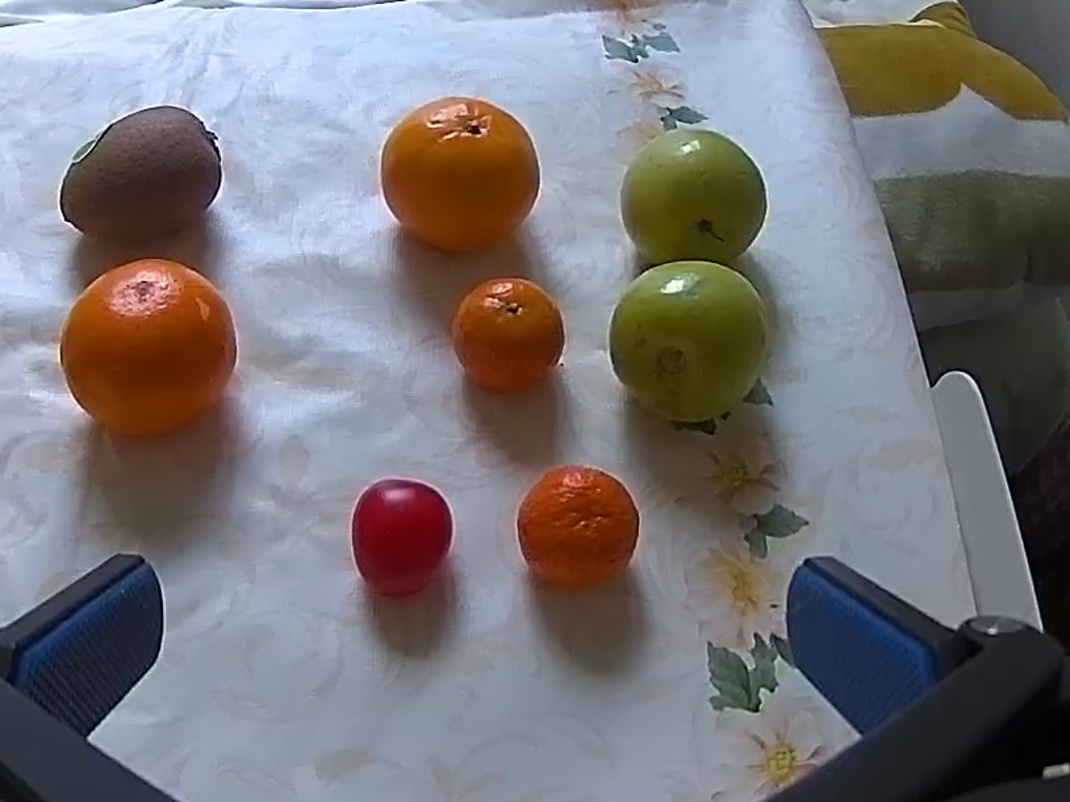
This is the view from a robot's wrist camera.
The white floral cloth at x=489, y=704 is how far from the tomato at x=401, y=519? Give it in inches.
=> Just about 2.3 inches.
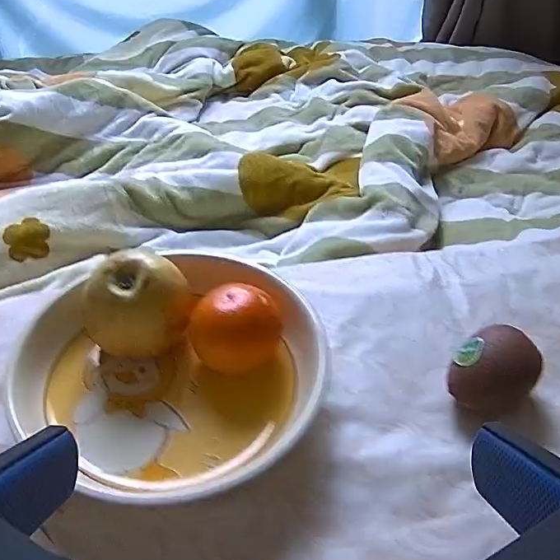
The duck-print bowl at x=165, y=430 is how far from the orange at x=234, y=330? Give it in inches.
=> Just about 2.8 inches.
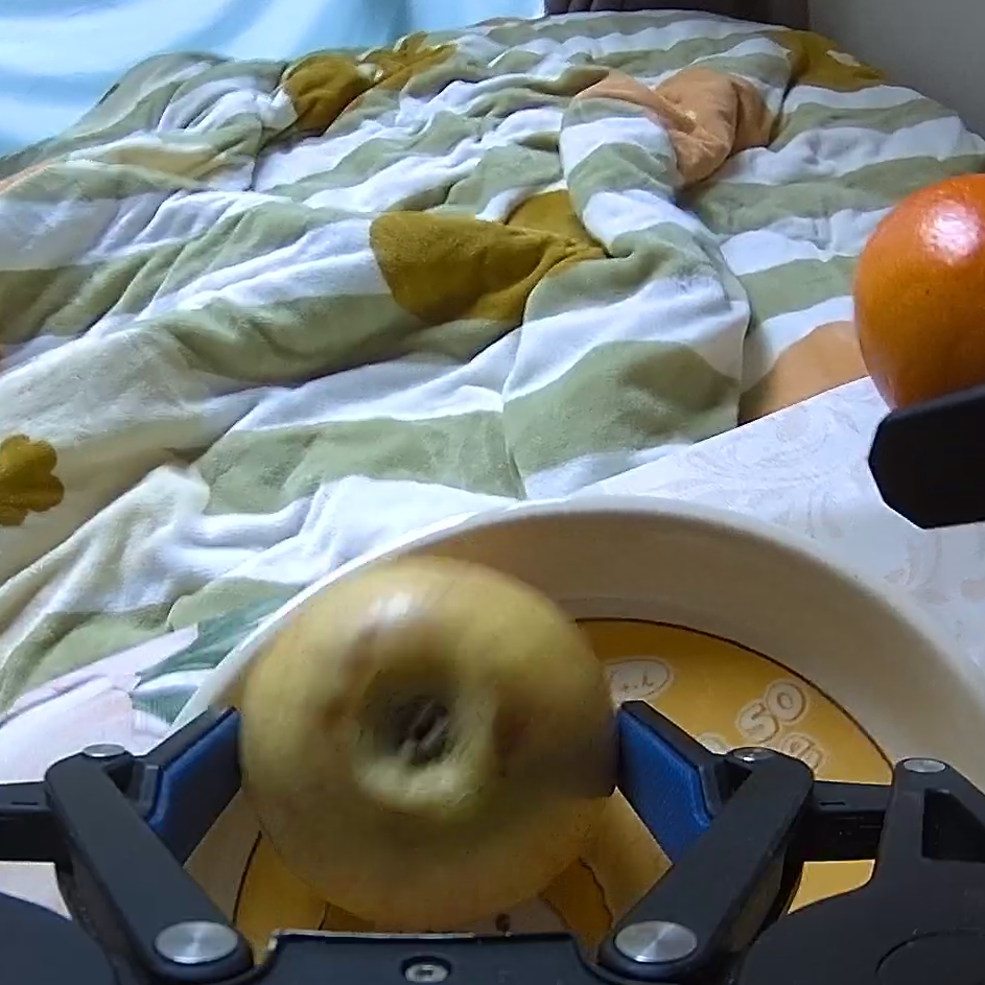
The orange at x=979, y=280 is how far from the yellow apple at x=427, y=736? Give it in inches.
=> Just about 4.2 inches.
